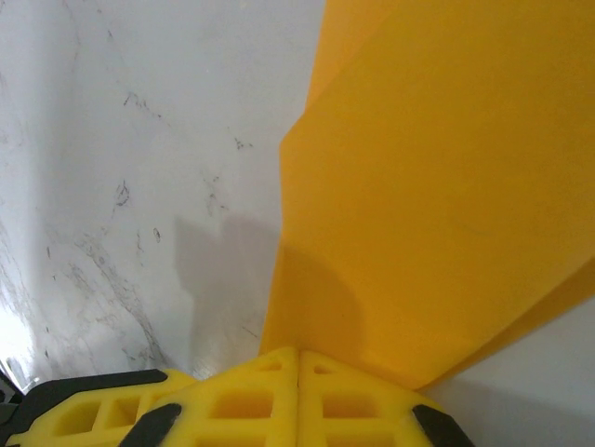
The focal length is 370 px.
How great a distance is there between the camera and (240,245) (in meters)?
0.10

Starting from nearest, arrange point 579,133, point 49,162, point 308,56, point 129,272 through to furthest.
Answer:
point 579,133, point 308,56, point 129,272, point 49,162

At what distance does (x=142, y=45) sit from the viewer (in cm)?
11.3

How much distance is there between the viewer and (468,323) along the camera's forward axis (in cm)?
6.2

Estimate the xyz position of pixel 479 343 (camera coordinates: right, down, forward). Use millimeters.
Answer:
(31, 20, 62)

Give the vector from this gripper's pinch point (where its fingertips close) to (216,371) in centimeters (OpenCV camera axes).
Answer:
(-2.8, 1.3, 3.0)

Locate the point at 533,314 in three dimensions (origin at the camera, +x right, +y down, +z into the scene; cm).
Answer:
(3.7, 1.4, 5.6)

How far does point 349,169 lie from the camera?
70 mm

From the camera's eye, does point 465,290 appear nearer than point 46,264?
Yes

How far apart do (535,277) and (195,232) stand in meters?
0.09

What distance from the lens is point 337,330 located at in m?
0.08

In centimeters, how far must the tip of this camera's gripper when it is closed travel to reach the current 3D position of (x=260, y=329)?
1.6

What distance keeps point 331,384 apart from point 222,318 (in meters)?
0.05

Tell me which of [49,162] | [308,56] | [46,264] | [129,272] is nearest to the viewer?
[308,56]

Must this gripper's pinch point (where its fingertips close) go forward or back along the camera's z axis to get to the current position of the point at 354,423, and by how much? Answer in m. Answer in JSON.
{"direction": "back", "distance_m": 0.035}

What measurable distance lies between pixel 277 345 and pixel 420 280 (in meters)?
0.05

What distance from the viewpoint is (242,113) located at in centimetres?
9.1

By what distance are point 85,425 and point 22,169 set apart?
0.597ft

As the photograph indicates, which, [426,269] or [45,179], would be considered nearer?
[426,269]

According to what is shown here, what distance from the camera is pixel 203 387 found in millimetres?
70

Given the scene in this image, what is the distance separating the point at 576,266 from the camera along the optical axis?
5.1cm

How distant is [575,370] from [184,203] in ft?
0.34

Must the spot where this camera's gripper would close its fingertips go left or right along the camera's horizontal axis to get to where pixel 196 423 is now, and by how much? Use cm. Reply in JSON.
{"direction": "left", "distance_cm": 1.7}

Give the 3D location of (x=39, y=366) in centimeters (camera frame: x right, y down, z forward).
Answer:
(-21.3, 11.5, 29.9)

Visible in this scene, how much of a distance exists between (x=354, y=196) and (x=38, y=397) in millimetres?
110

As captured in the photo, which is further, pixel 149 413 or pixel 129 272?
pixel 129 272

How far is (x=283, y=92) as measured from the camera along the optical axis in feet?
0.27
